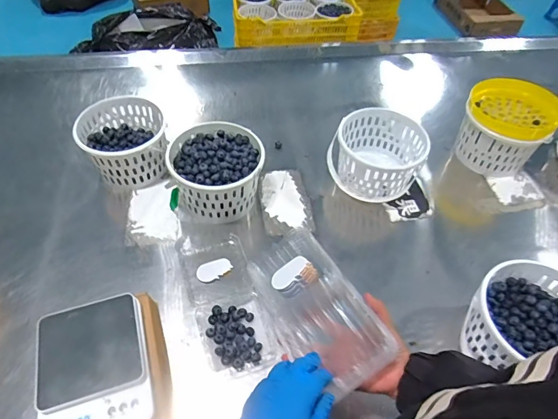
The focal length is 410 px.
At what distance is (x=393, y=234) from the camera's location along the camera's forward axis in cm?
79.5

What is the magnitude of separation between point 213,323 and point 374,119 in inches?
21.43

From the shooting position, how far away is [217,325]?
0.644 metres

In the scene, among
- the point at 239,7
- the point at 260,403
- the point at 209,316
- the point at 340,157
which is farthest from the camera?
the point at 239,7

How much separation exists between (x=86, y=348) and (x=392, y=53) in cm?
115.9

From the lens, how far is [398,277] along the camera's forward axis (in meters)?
0.728

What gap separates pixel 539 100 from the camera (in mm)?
906

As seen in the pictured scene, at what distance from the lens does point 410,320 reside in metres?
0.686

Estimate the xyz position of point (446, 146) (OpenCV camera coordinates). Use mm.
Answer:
(431, -162, 1042)

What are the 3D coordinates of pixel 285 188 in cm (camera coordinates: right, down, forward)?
(1.4, -4.5, 87.7)

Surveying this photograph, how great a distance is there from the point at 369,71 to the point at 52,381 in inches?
41.87

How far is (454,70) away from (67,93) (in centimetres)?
117.4

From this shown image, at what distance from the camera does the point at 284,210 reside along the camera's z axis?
83.4 cm

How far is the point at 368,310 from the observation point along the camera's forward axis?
0.495 meters

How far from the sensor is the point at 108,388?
1.748 ft

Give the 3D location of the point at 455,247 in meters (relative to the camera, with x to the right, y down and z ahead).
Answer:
(0.344, 0.074, 0.794)

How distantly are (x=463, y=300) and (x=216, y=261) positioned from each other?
17.20 inches

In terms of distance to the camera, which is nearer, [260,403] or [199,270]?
[260,403]

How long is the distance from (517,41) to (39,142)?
1441mm

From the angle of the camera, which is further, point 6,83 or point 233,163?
point 6,83

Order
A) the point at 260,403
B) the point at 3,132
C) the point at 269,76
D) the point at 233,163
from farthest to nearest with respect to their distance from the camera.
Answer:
the point at 269,76, the point at 3,132, the point at 233,163, the point at 260,403

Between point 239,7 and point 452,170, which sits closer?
point 452,170

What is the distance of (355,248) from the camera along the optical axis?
757mm
